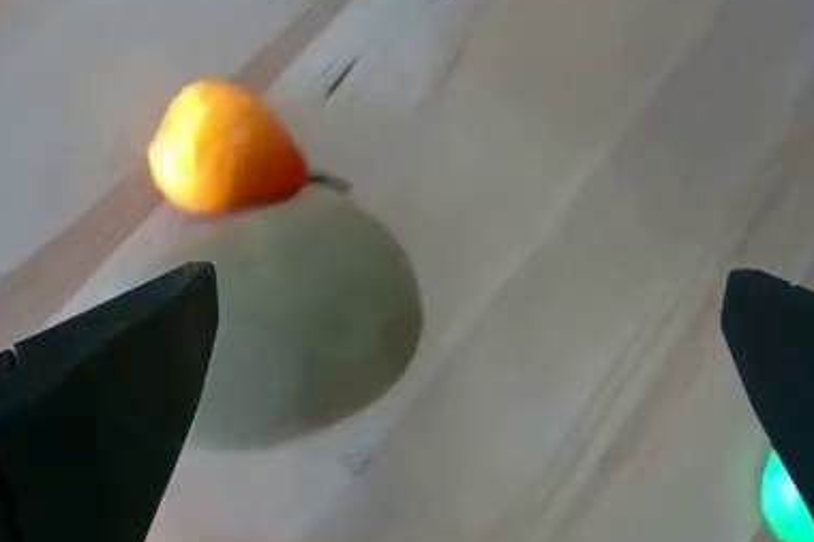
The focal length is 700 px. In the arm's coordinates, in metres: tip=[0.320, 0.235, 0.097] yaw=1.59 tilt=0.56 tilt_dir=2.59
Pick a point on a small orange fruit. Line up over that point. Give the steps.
Small orange fruit: at (228, 148)
Where the gripper would land: (397, 300)
Gap right in the picture ≈ -0.034 m
Gap up in the picture ≈ 0.033 m
Picture right, in the arm's axes = (cos(yaw), sin(yaw)) = (cos(1.59), sin(1.59)) = (-0.019, 1.000)
Picture up, in the arm's axes = (-sin(yaw), cos(yaw)) = (-1.000, -0.019)
Move = gap right · picture right + gap up · picture up = -0.034 · (-0.019, 1.000) + 0.033 · (-1.000, -0.019) = (-0.032, -0.035) m
New position = tip + move = (0.320, 0.235) + (-0.032, -0.035) = (0.288, 0.200) m
Distance to move = √((-0.032)² + (-0.035)²) = 0.047 m
Lined up before the move (within 0.02 m)? 0.047 ≥ 0.02, so no
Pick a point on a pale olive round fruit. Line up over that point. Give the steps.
Pale olive round fruit: at (305, 320)
Where the gripper would land: (397, 300)
Gap right in the picture ≈ -0.019 m
Gap up in the picture ≈ -0.004 m
Picture right, in the arm's axes = (cos(yaw), sin(yaw)) = (cos(1.59), sin(1.59)) = (-0.019, 1.000)
Picture up, in the arm's axes = (-sin(yaw), cos(yaw)) = (-1.000, -0.019)
Move = gap right · picture right + gap up · picture up = -0.019 · (-0.019, 1.000) + (-0.004) · (-1.000, -0.019) = (0.004, -0.019) m
New position = tip + move = (0.320, 0.235) + (0.004, -0.019) = (0.324, 0.216) m
Distance to move = √(0.004² + (-0.019)²) = 0.019 m
Lined up before the move (within 0.02 m)? 0.019 < 0.02, so yes
